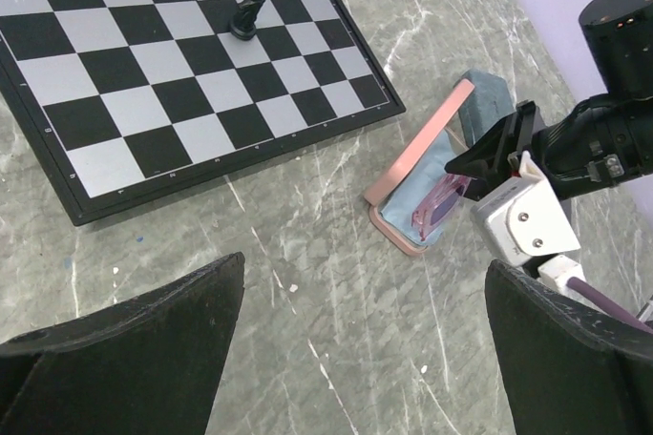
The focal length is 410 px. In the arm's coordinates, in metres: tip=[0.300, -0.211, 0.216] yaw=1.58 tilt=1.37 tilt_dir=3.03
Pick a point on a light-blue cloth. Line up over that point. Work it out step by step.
Light-blue cloth: pixel (422, 179)
Spot straight below the gripper: (240, 341)
Gap right in the picture ≈ 0.164 m
Gap up in the picture ≈ 0.183 m
Picture right, in the arm's axes = (cos(yaw), sin(yaw)) = (cos(1.58), sin(1.58)) = (-0.009, 1.000)
Picture up, in the arm's axes = (-sin(yaw), cos(yaw)) = (-1.000, -0.009)
Move = gap right * picture right + gap up * picture up = 0.164 * (-0.009, 1.000) + 0.183 * (-1.000, -0.009) = (-0.184, 0.162) m
Target = tip + move = (0.300, -0.211) + (-0.184, 0.162) = (0.116, -0.049) m
Length of the move = sqrt((-0.184)^2 + 0.162^2) = 0.245 m
Lined up before the move (within 0.02 m)? 0.245 >= 0.02, so no
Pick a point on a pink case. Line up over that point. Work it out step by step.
Pink case: pixel (386, 184)
Spot straight below the gripper: (240, 341)
Gap right in the picture ≈ 0.091 m
Gap up in the picture ≈ 0.131 m
Picture right, in the arm's axes = (cos(yaw), sin(yaw)) = (cos(1.58), sin(1.58)) = (-0.009, 1.000)
Picture up, in the arm's axes = (-sin(yaw), cos(yaw)) = (-1.000, -0.009)
Move = gap right * picture right + gap up * picture up = 0.091 * (-0.009, 1.000) + 0.131 * (-1.000, -0.009) = (-0.132, 0.090) m
Target = tip + move = (0.300, -0.211) + (-0.132, 0.090) = (0.168, -0.121) m
Length of the move = sqrt((-0.132)^2 + 0.090^2) = 0.160 m
Lined up before the move (within 0.02 m)? 0.160 >= 0.02, so no
